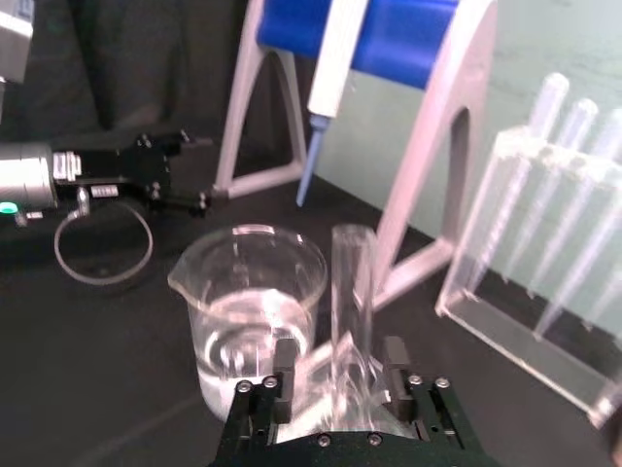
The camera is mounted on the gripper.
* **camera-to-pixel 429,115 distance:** 30.8 centimeters
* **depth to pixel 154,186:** 35.1 centimeters
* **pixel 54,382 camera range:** 30.0 centimeters
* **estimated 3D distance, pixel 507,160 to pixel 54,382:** 39.9 centimeters
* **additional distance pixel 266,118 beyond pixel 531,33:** 37.0 centimeters
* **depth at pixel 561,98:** 27.2 centimeters
